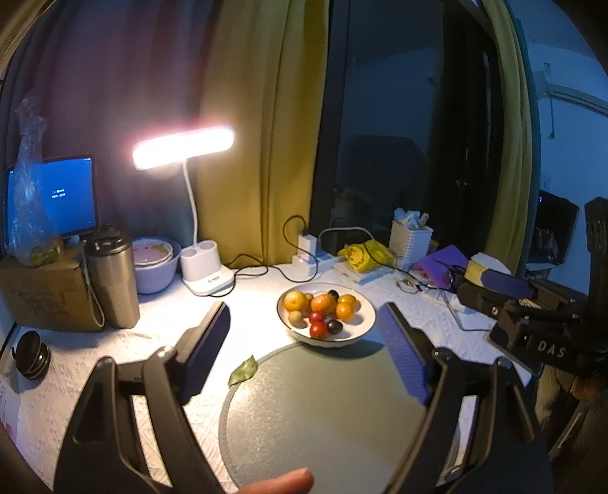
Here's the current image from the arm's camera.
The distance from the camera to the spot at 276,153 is 18.6 inches.
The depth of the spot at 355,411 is 9.4 inches.
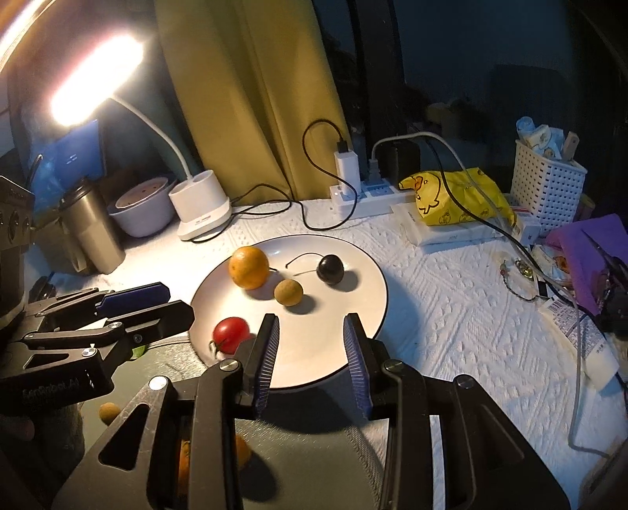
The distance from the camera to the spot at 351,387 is 6.2 inches.
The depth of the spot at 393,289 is 8.8 inches.
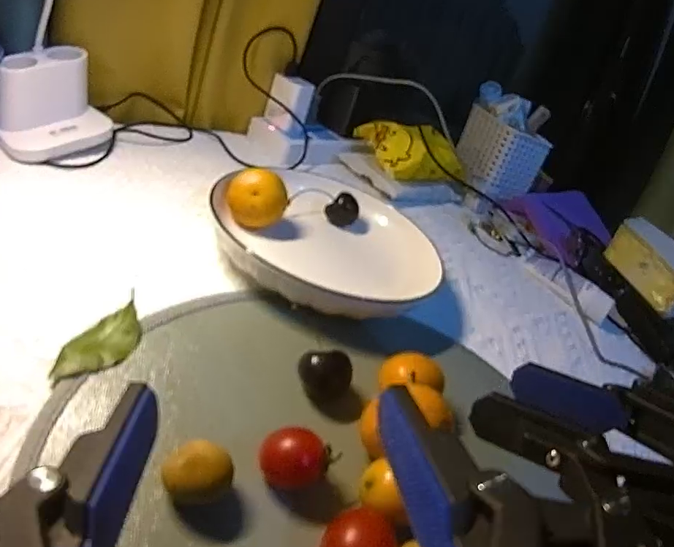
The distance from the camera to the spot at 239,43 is 16.5 inches.
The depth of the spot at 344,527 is 5.9 inches.
